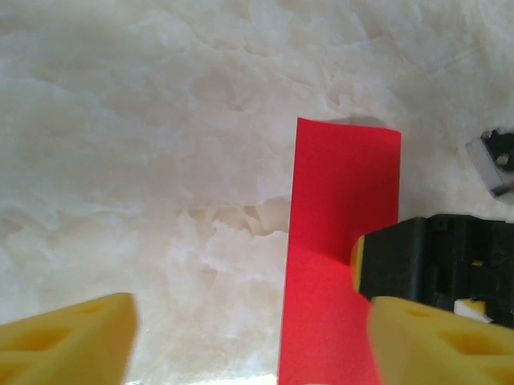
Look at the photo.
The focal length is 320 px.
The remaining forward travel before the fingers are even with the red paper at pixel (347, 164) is 6.6 inches.
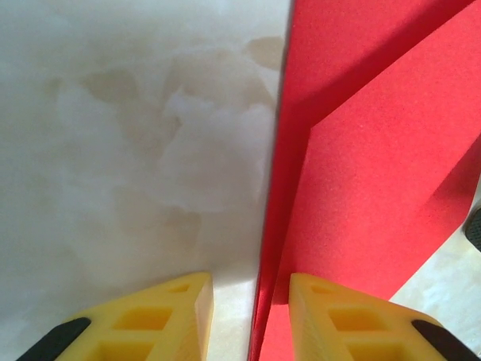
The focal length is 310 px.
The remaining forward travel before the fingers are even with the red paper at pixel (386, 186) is 0.9 inches.
